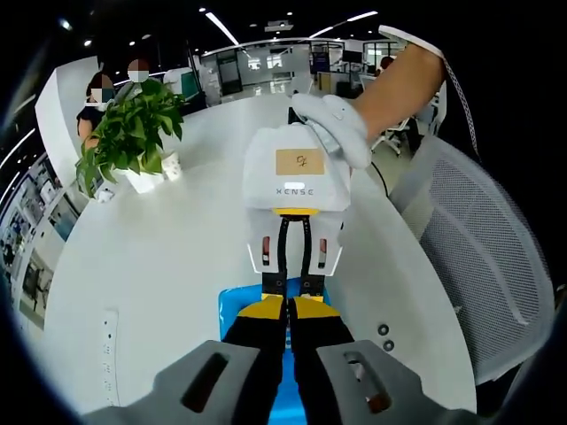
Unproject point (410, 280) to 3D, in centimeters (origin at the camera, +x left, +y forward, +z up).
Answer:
(-18.6, 22.3, -10.1)

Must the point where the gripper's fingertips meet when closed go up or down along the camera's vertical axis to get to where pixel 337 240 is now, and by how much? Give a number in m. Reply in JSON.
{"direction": "up", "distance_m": 0.034}

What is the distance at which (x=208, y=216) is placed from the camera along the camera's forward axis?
36.2cm

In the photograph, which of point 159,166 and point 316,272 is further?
point 159,166

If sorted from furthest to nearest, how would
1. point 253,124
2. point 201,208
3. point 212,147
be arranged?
point 253,124 > point 212,147 > point 201,208

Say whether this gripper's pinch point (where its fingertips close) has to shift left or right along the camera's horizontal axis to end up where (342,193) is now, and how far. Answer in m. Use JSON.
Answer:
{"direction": "right", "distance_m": 0.029}

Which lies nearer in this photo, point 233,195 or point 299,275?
point 299,275

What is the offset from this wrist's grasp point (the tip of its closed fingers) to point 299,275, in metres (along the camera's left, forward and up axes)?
(-0.014, 0.142, -0.031)

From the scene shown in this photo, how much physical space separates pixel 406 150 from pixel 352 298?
2.401 m

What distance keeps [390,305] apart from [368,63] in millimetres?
5374

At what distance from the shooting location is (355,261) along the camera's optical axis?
26.2 cm

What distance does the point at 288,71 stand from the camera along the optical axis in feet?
14.026

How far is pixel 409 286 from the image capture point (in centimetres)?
21.8

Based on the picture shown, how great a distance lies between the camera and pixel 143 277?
263 millimetres

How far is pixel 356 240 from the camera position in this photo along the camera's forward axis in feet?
0.948

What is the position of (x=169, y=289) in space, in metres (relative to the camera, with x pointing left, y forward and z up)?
(0.196, 0.249, -0.127)

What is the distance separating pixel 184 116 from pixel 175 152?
1.228 meters

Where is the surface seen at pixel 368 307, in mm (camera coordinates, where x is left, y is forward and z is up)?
(-109, 209, -126)

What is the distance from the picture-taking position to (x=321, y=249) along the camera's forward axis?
0.162 m

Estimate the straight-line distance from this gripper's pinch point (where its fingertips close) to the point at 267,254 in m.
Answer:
0.059

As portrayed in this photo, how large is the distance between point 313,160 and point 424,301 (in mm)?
262

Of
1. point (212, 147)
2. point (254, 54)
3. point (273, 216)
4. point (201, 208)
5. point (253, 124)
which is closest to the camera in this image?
point (273, 216)

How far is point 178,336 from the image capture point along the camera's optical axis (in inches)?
7.57

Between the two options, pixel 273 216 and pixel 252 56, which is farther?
pixel 252 56

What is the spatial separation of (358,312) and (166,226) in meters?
0.404

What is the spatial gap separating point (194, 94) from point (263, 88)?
160.90 inches

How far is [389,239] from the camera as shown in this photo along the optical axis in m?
0.281
